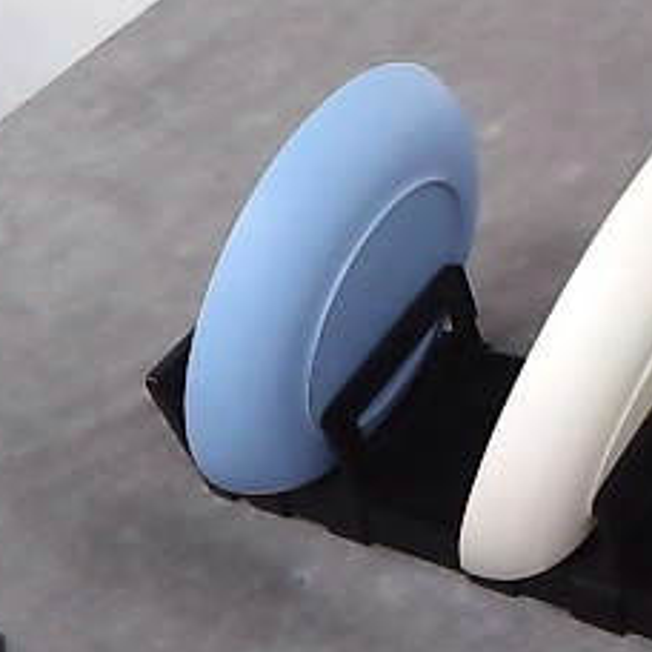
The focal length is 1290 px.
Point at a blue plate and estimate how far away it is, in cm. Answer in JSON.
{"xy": [361, 204], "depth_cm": 49.1}
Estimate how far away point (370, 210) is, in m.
0.499
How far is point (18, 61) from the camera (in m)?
1.488
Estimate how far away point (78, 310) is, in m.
0.781
